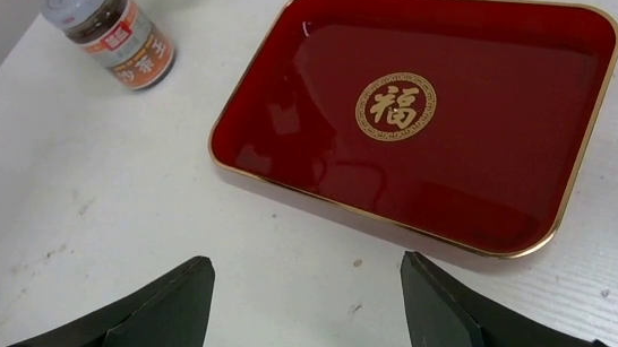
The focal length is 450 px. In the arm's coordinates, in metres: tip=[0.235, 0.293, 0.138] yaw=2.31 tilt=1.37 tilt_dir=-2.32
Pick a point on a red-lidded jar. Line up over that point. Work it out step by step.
Red-lidded jar: pixel (86, 5)
Going straight down, the gripper lands at: (390, 332)
Offset right in the picture ≈ -0.188 m
Offset up in the picture ≈ 0.239 m
Picture right, in the arm's axes = (cos(yaw), sin(yaw)) = (cos(2.31), sin(2.31)) = (-0.674, 0.739)
Picture up, in the arm's axes = (-sin(yaw), cos(yaw)) = (-0.739, -0.674)
Move = offset right × picture right + offset up × picture up = -0.188 × (-0.674, 0.739) + 0.239 × (-0.739, -0.674) = (-0.050, -0.300) m
New position = tip + move = (0.235, 0.293) + (-0.050, -0.300) = (0.185, -0.007) m
Distance to move = √((-0.050)² + (-0.300)²) = 0.304 m
Lined up to begin with (within 0.02 m)? 0.304 ≥ 0.02, so no
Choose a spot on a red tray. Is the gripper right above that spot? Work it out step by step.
Red tray: pixel (434, 114)
Going straight down, the gripper lands at: (390, 332)
Offset right in the picture ≈ 0.043 m
Offset up in the picture ≈ 0.136 m
Picture right, in the arm's axes = (cos(yaw), sin(yaw)) = (cos(2.31), sin(2.31)) = (-0.674, 0.739)
Picture up, in the arm's axes = (-sin(yaw), cos(yaw)) = (-0.739, -0.674)
Move = offset right × picture right + offset up × picture up = 0.043 × (-0.674, 0.739) + 0.136 × (-0.739, -0.674) = (-0.129, -0.060) m
New position = tip + move = (0.235, 0.293) + (-0.129, -0.060) = (0.106, 0.233) m
Distance to move = √((-0.129)² + (-0.060)²) = 0.142 m
Lined up (within 0.02 m)? 0.142 ≥ 0.02, so no
